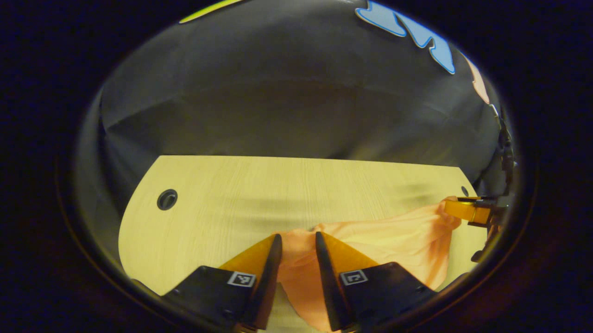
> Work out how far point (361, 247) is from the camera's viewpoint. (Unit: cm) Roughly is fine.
18
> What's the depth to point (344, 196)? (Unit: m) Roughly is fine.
0.27
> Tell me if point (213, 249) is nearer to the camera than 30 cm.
yes
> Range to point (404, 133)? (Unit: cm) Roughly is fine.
28
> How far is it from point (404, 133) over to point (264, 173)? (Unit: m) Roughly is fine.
0.35
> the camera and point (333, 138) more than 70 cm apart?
no
